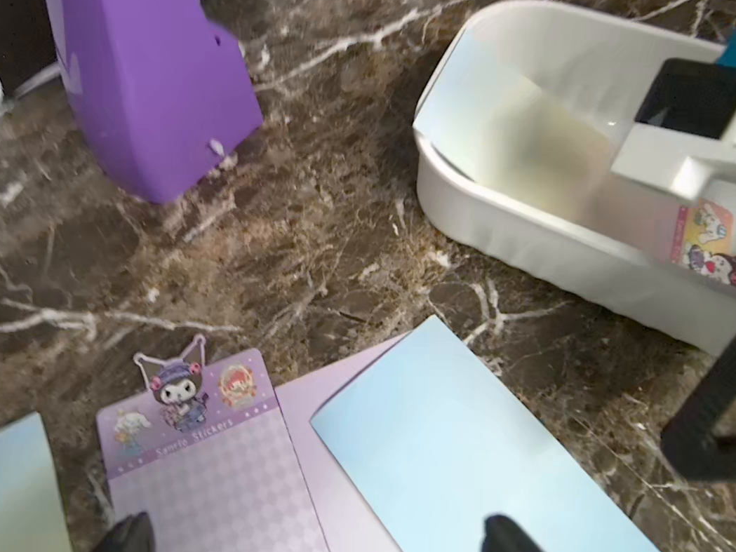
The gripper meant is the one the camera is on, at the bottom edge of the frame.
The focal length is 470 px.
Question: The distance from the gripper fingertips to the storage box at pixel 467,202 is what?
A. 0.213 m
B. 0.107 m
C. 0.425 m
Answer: A. 0.213 m

